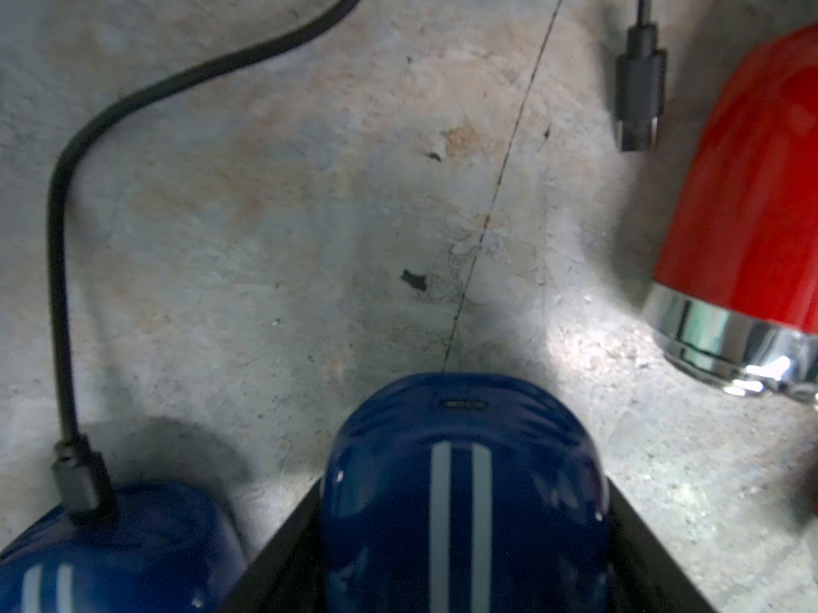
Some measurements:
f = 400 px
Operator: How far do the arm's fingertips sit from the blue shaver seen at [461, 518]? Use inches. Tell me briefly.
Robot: Measured from the fingertips, the blue shaver seen at [461, 518] is 1.3 inches away.
